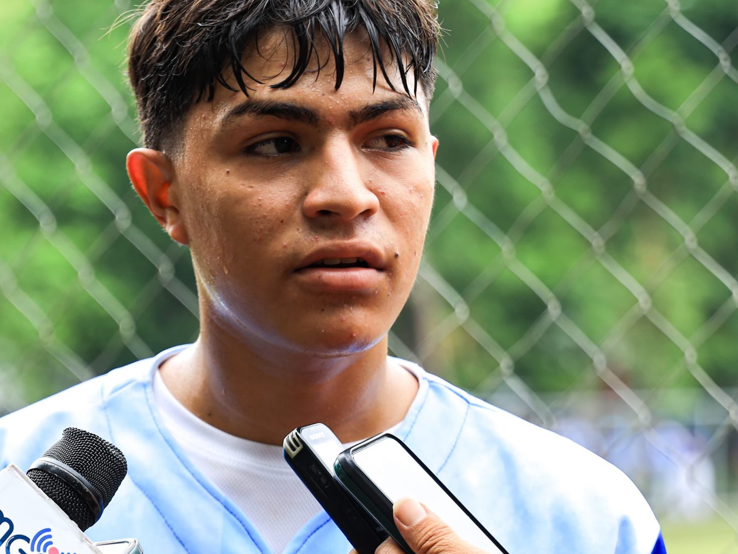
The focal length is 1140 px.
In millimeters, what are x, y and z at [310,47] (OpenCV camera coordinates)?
(-78, -306, 1528)

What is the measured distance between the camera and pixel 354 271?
4.88 feet

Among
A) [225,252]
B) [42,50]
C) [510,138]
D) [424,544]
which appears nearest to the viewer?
[424,544]

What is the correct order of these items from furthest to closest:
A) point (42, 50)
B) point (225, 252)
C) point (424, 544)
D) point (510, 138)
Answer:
point (510, 138), point (42, 50), point (225, 252), point (424, 544)

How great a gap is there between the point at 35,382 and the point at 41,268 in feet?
14.2

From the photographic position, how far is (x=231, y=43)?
1542mm

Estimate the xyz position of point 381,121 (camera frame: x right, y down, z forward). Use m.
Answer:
(0.02, -0.21, 1.55)

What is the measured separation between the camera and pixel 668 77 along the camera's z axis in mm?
16450

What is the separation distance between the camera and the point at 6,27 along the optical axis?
12.5 m

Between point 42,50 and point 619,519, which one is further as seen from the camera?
point 42,50

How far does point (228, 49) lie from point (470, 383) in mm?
17337

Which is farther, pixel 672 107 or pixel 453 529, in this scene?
pixel 672 107

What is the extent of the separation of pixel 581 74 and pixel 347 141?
15.1 meters

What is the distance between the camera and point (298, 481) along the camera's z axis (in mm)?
1663

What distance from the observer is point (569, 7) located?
1525 centimetres

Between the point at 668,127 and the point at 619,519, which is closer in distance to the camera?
the point at 619,519

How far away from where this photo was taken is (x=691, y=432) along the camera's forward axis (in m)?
20.8

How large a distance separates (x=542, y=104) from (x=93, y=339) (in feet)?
22.7

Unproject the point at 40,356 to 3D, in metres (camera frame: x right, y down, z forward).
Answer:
(-4.50, 1.08, 15.41)

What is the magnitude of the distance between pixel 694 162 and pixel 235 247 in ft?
62.1

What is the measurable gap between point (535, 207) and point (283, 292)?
9.94 m

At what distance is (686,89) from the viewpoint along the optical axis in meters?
16.4

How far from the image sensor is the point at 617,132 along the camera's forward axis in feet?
55.3
